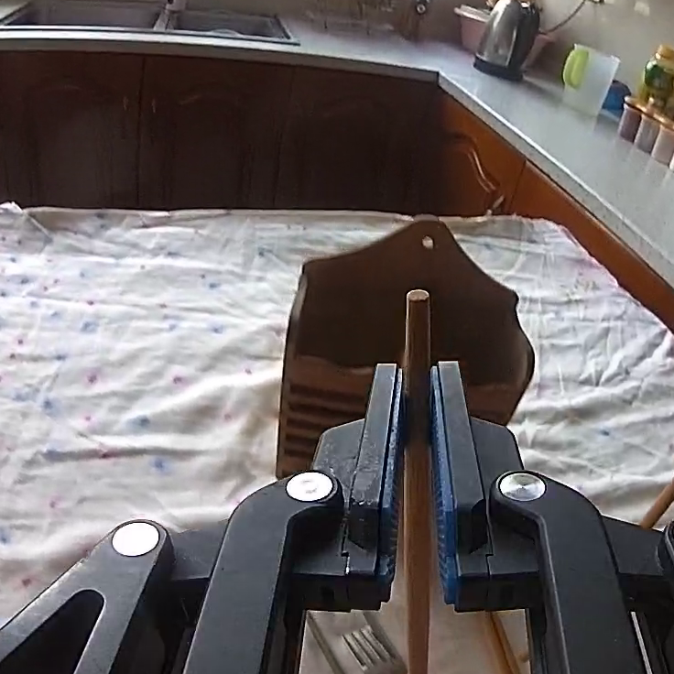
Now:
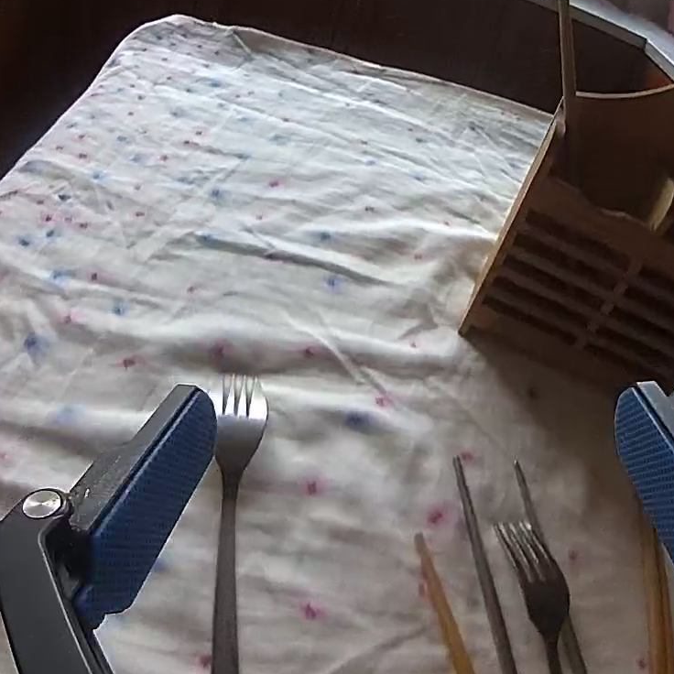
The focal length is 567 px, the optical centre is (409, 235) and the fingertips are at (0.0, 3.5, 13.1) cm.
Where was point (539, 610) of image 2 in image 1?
out of view
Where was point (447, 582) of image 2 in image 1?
out of view
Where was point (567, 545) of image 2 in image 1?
[405, 635]
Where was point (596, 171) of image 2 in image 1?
[344, 331]
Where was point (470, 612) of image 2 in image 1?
out of view
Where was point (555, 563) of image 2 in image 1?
[396, 655]
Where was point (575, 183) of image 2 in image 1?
[322, 354]
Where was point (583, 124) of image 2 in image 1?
[322, 288]
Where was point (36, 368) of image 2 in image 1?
out of view
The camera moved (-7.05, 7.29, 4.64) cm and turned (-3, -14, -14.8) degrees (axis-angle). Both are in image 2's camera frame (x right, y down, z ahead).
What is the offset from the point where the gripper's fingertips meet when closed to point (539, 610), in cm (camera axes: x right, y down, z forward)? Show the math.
Match in image 1: out of view, so can't triangulate
Depth ≈ 20.1 cm
Right of the camera ≈ 5.6 cm
Down from the camera ≈ 16.2 cm
From the fingertips = (right, down, depth) − fingertips = (5.6, 16.2, 20.1) − (0.0, 3.5, 13.1) = (5.6, 12.7, 7.0) cm
Would closing now pinch that exact spot? no
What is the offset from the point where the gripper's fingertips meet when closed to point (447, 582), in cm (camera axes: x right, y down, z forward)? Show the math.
Match in image 1: out of view, so can't triangulate
Depth ≈ 21.3 cm
Right of the camera ≈ 1.7 cm
Down from the camera ≈ 15.1 cm
From the fingertips = (right, down, depth) − fingertips = (1.7, 15.1, 21.3) − (0.0, 3.5, 13.1) = (1.7, 11.6, 8.2) cm
Would closing now pinch that exact spot? no
